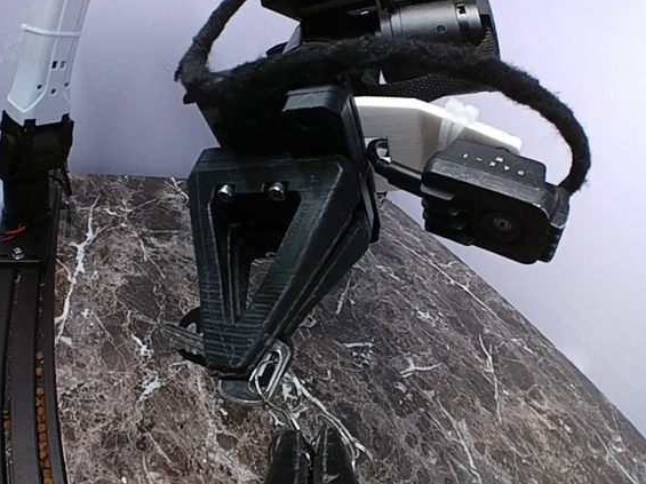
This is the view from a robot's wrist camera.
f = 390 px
The depth of the surface at (609, 233) is 54.0cm.
The camera is separated from the surface at (173, 4) by 52.5cm.
The distance between the lens and the surface at (94, 316) is 32.9cm.
The direct distance between the surface at (173, 4) and the surface at (109, 155) works out to 28.3cm.
From the lens, the surface at (264, 193) is about 13.7cm away.
